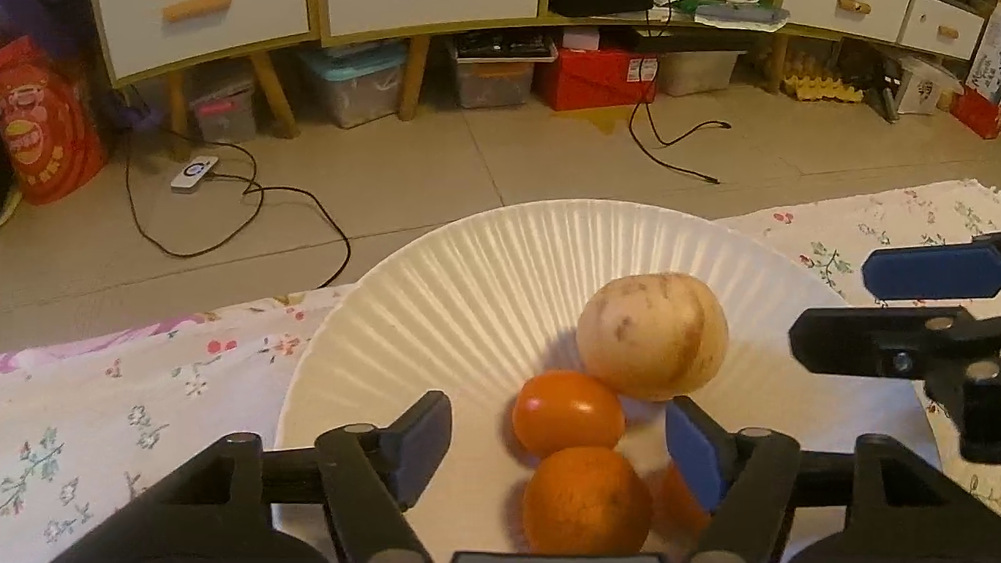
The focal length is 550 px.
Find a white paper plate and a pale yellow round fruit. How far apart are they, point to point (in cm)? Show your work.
White paper plate: pixel (459, 283), depth ~ 19.6 cm
Pale yellow round fruit: pixel (653, 337), depth ~ 16.1 cm
Gap across the image ~ 6.6 cm
Depth gap = 19.6 - 16.1 = 3.5 cm
Total distance = sqrt(gap across the image**2 + depth gap**2) = sqrt(6.6**2 + 3.5**2) = 7.5 cm
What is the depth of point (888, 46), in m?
1.254
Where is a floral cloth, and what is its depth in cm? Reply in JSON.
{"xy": [136, 409], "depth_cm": 16.8}
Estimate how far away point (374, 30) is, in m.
0.802
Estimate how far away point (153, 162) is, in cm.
81.5
